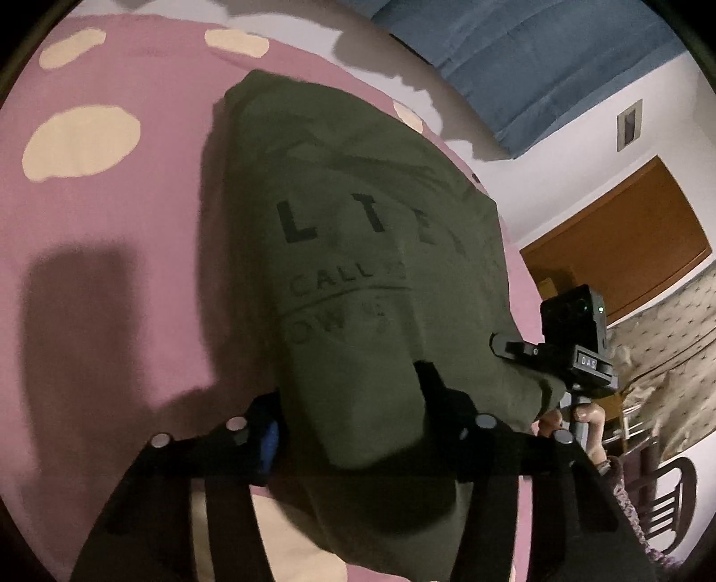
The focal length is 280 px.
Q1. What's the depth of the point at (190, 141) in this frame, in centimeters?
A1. 14.0 cm.

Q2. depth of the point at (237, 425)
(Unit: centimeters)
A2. 7.0 cm.

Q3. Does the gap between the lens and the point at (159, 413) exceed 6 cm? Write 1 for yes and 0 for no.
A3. 1

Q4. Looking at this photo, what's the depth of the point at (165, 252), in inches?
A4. 4.2 in.

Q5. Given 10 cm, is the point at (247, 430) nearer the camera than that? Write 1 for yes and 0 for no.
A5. 1

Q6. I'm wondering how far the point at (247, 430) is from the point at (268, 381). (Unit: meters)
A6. 0.050 m.

